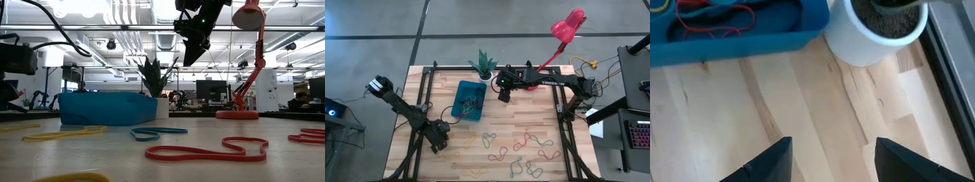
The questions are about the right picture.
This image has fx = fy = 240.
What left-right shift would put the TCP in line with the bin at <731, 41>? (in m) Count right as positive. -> -0.086
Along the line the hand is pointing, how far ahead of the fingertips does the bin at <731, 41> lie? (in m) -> 0.123
